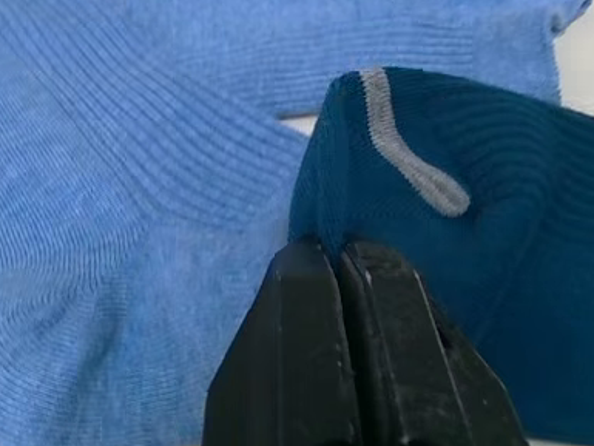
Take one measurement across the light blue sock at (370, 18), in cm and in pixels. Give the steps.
True size: about 14.0 cm
Endpoints: (132, 31), (585, 7)
Size in the image = sqrt((585 - 132)^2 + (31 - 7)^2) = 454 px
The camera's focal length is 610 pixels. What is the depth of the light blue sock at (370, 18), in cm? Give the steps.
Depth = focal length * true size / size in the image = 610 * 14.0 / 454 = 18.8 cm
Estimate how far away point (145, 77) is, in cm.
17.4
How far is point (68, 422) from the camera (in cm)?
10.9
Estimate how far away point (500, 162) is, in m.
0.123
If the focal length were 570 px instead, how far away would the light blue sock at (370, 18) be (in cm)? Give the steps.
Depth = focal length * true size / size in the image = 570 * 14.0 / 454 = 17.6 cm
